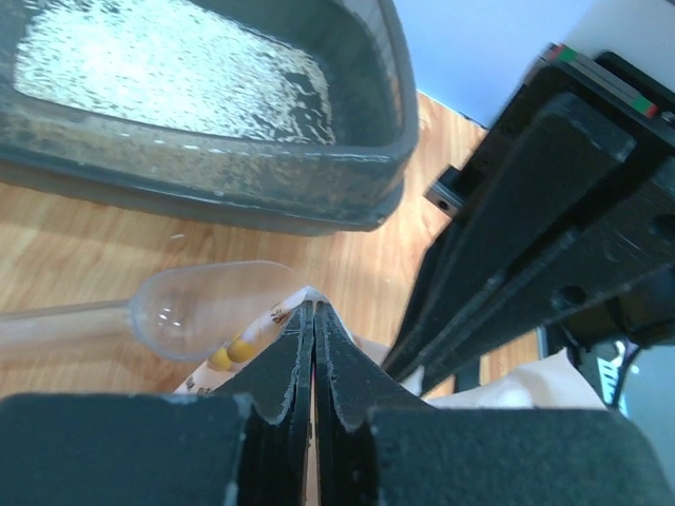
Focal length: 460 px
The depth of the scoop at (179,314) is 0.31 metres.
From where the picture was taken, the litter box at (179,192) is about 0.28 metres away.
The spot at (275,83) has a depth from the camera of 0.44 metres.
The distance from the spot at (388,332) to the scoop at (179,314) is 0.18 metres.
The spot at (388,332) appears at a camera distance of 0.40 metres.
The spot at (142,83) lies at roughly 0.36 metres from the camera.
